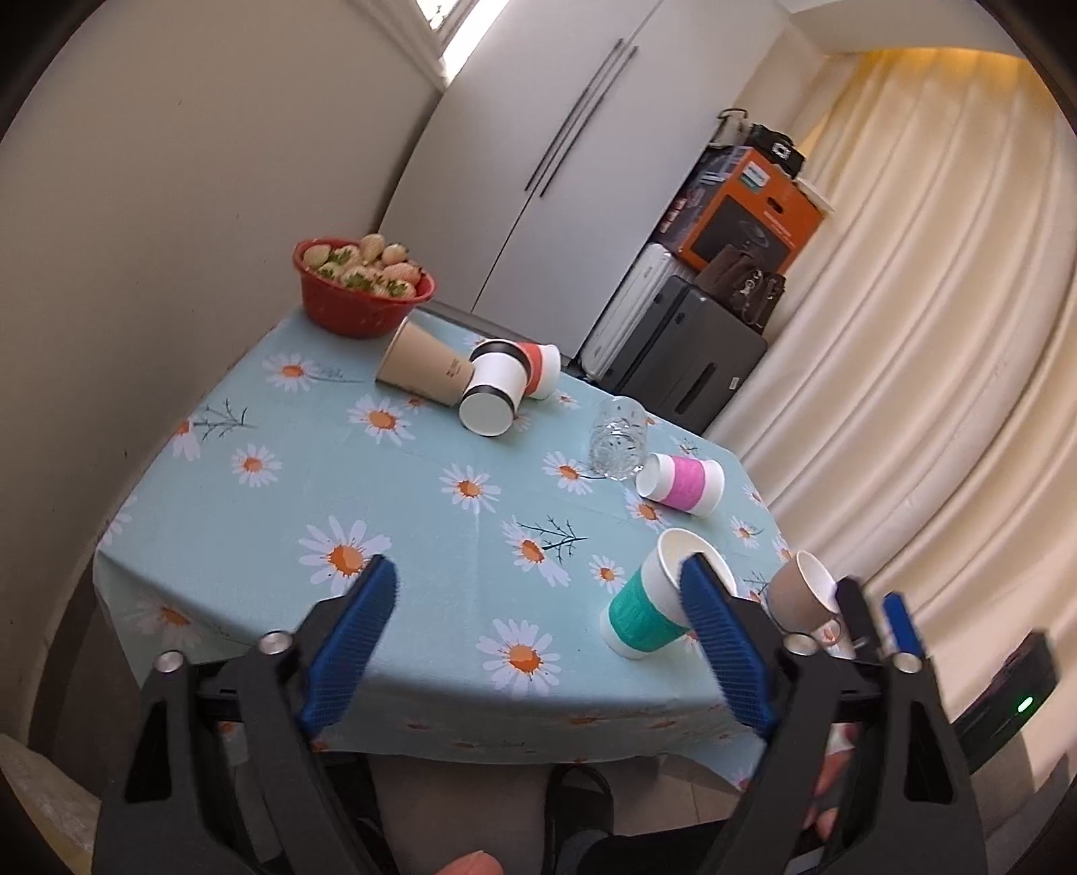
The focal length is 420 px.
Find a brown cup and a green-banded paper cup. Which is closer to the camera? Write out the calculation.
Brown cup: pixel (417, 363), depth ≈ 38.4 cm
Green-banded paper cup: pixel (645, 618), depth ≈ 26.9 cm
Comparison: 26.9 < 38.4
Closer: green-banded paper cup
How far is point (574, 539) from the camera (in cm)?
37.7
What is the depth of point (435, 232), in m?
1.471
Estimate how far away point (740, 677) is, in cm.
7.3
